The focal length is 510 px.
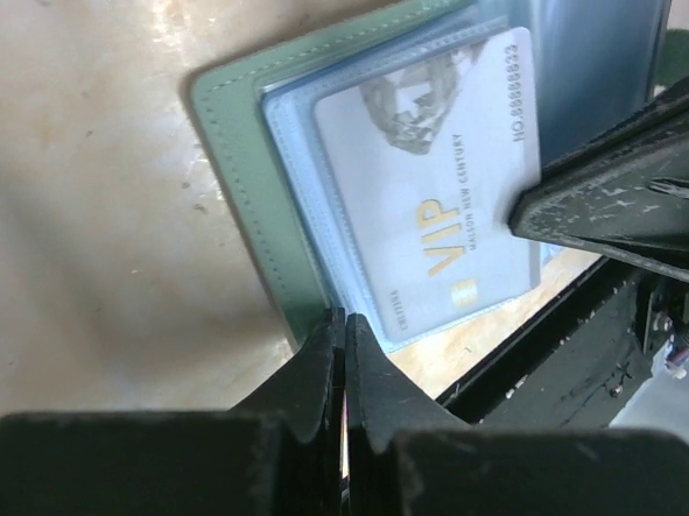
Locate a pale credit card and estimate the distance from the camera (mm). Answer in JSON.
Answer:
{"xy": [423, 181], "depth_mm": 134}

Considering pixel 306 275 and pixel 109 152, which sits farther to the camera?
pixel 306 275

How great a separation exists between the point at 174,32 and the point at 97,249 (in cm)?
4.8

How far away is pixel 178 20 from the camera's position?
0.335 ft

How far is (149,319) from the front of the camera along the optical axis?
11.8cm

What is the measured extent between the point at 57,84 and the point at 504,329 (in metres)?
0.193

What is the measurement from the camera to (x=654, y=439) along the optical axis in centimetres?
3.2

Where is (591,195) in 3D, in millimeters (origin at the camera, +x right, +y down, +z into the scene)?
(66, -17, 135)

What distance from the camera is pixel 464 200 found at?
139 mm

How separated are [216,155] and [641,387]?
0.379 metres

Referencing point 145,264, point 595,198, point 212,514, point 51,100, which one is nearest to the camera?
point 212,514

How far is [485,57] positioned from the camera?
12.3 centimetres

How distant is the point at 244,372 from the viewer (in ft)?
0.461

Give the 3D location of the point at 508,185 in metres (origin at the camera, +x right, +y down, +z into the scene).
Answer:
(0.046, -0.020, 0.141)

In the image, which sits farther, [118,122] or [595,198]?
[595,198]

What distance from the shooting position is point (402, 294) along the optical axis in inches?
5.91

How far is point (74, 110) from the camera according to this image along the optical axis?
0.313 feet

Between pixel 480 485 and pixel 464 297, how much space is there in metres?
0.129
